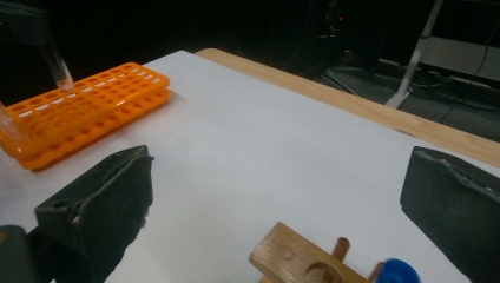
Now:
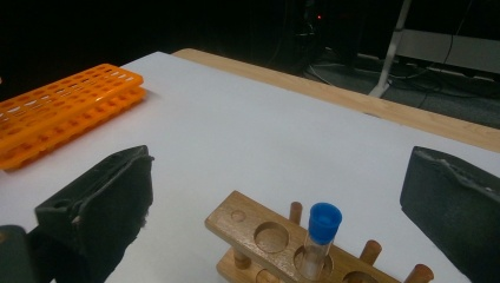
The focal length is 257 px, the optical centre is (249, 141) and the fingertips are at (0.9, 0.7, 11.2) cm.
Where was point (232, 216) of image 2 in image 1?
[279, 253]
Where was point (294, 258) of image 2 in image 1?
out of view
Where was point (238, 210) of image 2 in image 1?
[285, 246]
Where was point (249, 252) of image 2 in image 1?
out of view
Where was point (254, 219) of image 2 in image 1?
[303, 259]
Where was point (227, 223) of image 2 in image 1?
[274, 260]
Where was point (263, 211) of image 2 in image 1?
[312, 250]
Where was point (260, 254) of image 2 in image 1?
out of view
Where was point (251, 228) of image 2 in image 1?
[301, 268]
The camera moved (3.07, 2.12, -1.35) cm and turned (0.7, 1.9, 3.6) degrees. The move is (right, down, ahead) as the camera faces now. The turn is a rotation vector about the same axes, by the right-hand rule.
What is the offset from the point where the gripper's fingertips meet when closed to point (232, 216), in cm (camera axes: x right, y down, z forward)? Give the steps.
Same point in image 1: (279, 253)
Lens distortion: small
With the camera's turn undone = (279, 253) rotated by (-0.7, -1.9, -3.6) degrees = (278, 254)
Parallax in x = 278 − 232 = 46 px
Pixels from centre = 278 − 249 = 29 px
Depth = (focal length × move right − pixels from centre × move ahead) / parallax = (257 × 3.07 − 29 × (-1.35)) / 46 = (788.99 − (-39.15)) / 46 = 828.14 / 46 = 18.0 cm
Right of the camera = (x − centre x) × depth / focal length = (232 − 249) × 18.0 / 257 = -1.2 cm
Down from the camera = (y − centre y) × depth / focal length = (216 − 141) × 18.0 / 257 = 5.3 cm
Offset = (right, down, depth) − fingertips = (-1.2, 5.3, 18.0) − (0.9, 0.7, 11.2) = (-2.1, 4.6, 6.8) cm
Would the fingertips close on that exact spot? no
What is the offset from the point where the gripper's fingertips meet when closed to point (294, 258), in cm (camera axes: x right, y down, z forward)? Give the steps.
Same point in image 1: out of view, so can't triangulate
Depth by eye ≈ 16.0 cm
Right of the camera = (x − centre x) × depth / focal length = (294 − 249) × 16.0 / 257 = 2.8 cm
Down from the camera = (y − centre y) × depth / focal length = (258 − 141) × 16.0 / 257 = 7.3 cm
Offset = (right, down, depth) − fingertips = (2.8, 7.3, 16.0) − (0.9, 0.7, 11.2) = (1.9, 6.6, 4.8) cm
Would the fingertips close on that exact spot? no
